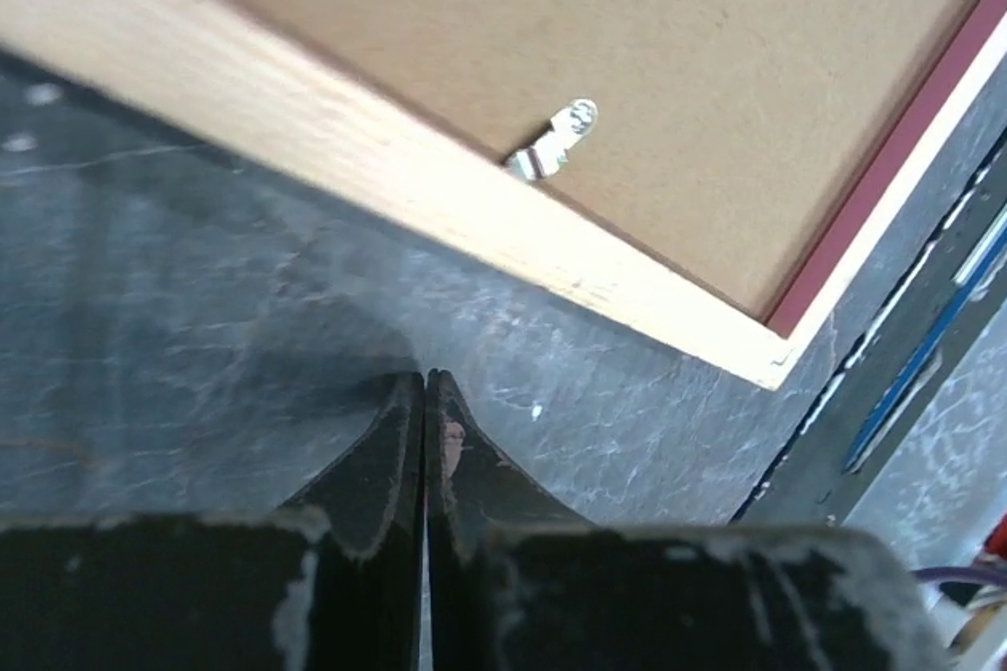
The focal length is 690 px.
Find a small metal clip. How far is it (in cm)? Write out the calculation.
Position in the image: (553, 141)
Opposite edges: (518, 177), (595, 106)
Apparent size = sqrt((595 - 518)^2 + (177 - 106)^2) = 105 px
Physical size: about 2.1 cm
Distance = focal length * physical size / apparent size = 690 * 2.1 / 105 = 13.8 cm
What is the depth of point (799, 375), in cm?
26.3
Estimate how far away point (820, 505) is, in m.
0.332
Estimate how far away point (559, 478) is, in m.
0.202
